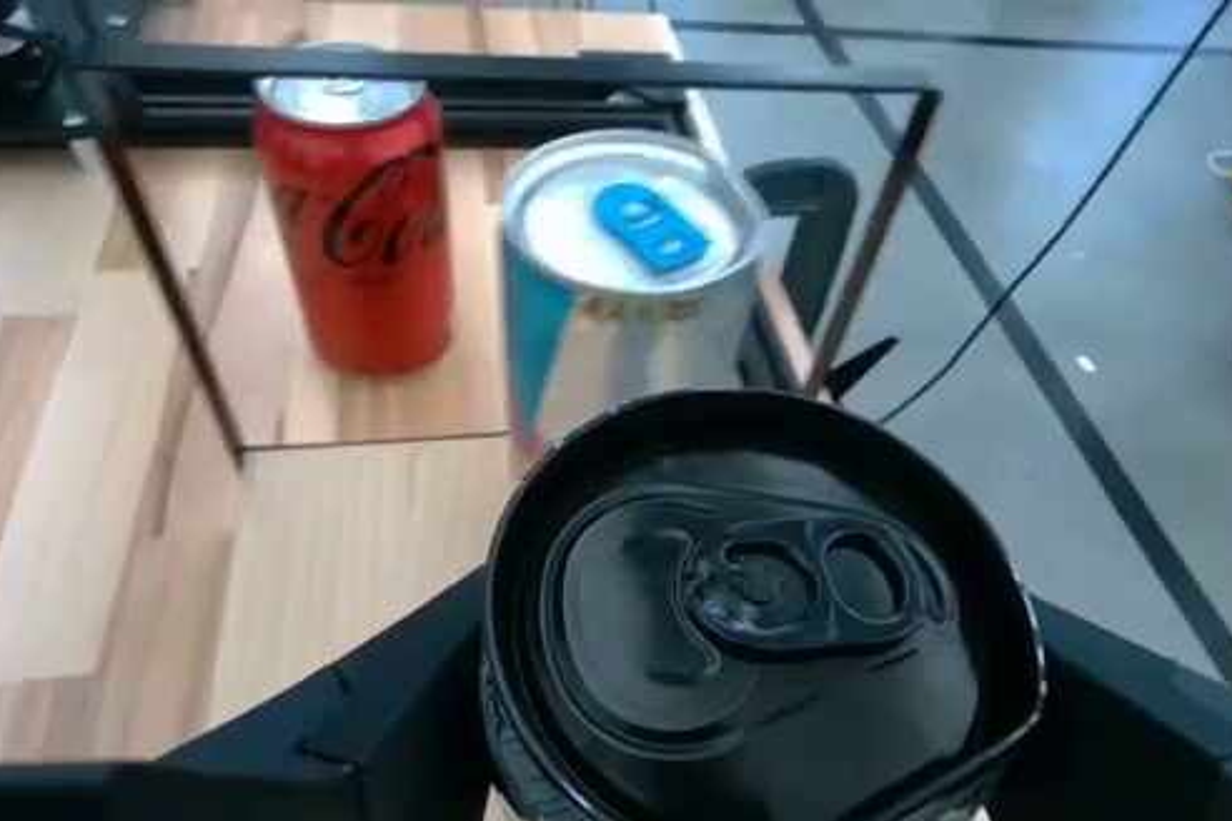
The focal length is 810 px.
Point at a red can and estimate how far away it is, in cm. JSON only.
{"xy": [349, 128], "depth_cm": 26.5}
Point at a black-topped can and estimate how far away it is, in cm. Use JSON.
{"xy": [759, 687], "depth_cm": 7.7}
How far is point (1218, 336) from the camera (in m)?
1.799
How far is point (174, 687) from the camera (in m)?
0.265
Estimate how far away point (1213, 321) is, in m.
1.836
